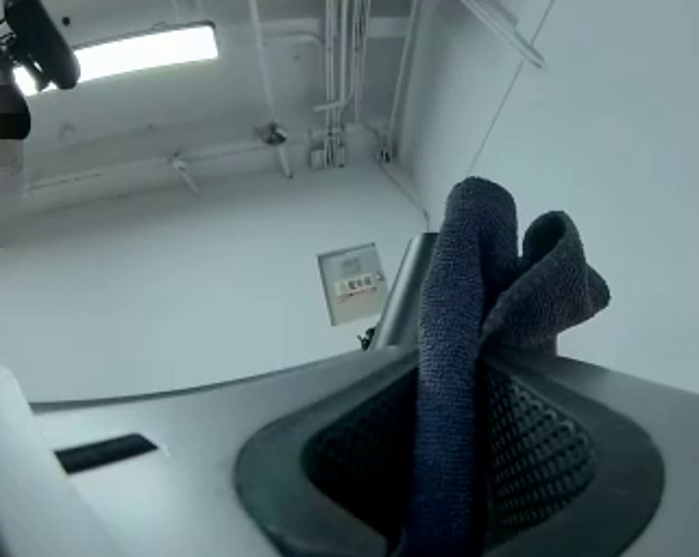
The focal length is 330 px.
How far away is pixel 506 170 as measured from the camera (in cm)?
137.0

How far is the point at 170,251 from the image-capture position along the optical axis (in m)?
2.666

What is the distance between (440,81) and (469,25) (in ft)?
1.545

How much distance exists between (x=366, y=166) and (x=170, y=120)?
1.684 m

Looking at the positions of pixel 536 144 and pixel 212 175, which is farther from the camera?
pixel 212 175

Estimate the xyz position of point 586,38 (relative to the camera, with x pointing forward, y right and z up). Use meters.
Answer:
(0.659, 0.714, 0.736)

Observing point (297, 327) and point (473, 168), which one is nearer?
point (473, 168)

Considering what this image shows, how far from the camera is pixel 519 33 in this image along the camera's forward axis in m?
0.950

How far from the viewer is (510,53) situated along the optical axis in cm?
104.4

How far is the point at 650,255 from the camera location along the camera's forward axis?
73.8cm

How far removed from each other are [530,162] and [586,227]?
390mm

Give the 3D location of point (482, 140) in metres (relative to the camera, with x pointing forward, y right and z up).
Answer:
(1.489, 0.664, 0.700)

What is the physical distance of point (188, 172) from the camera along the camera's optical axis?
2558mm

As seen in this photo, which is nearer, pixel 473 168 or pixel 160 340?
pixel 473 168

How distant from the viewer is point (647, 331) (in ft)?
2.720

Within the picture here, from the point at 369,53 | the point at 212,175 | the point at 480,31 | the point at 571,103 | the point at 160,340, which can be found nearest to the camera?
the point at 571,103

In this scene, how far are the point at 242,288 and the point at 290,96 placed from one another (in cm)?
149.2

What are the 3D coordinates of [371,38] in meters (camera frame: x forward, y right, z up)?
(1.878, 0.059, 1.610)

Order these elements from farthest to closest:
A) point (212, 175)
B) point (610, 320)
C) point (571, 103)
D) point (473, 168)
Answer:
point (212, 175), point (473, 168), point (610, 320), point (571, 103)

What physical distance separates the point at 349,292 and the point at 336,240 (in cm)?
43.6

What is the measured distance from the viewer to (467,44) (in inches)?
51.59

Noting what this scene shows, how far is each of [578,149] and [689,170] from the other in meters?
0.427

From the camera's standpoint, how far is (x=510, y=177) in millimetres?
1346
